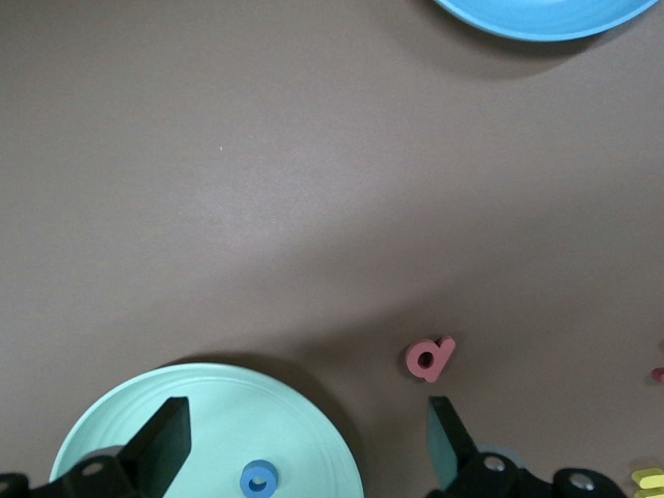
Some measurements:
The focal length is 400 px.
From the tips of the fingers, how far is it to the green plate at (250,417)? Approx. 11.7 centimetres.
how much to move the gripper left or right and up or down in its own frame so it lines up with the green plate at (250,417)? Left: 4.5 centimetres, then down: 5.4 centimetres.
